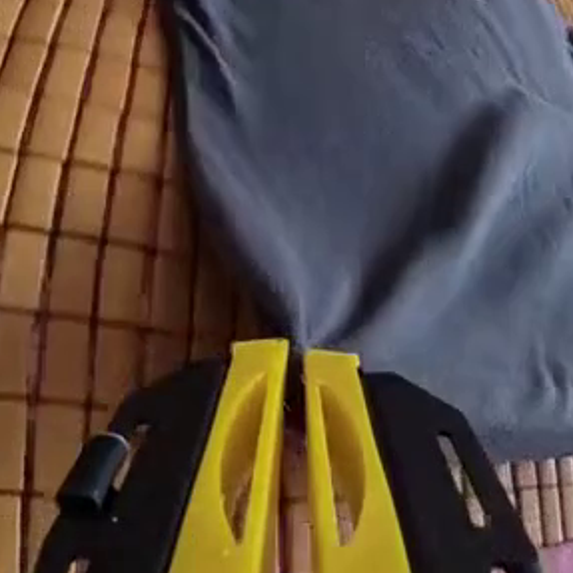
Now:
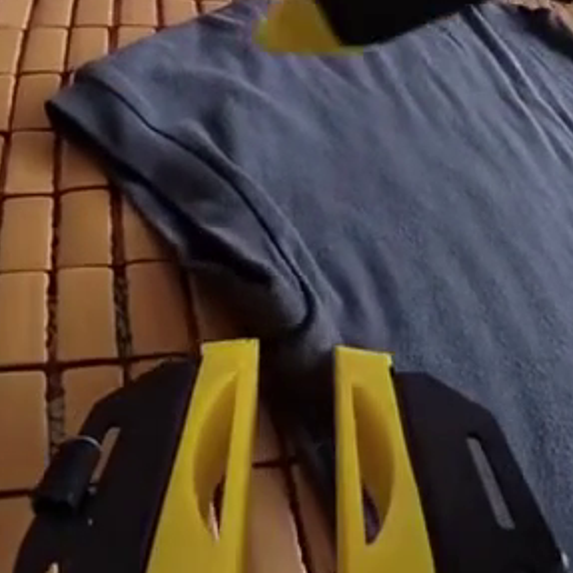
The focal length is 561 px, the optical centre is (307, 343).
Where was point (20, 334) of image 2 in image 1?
out of view
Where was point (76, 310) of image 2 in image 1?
out of view
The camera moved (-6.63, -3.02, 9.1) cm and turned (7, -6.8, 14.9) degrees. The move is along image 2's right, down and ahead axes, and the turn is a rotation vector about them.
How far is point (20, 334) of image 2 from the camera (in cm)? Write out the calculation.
Same point in image 1: out of view, so can't triangulate
Depth by eye ~ 17.2 cm
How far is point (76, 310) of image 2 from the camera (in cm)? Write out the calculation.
Same point in image 1: out of view, so can't triangulate
Depth by eye ~ 18.2 cm
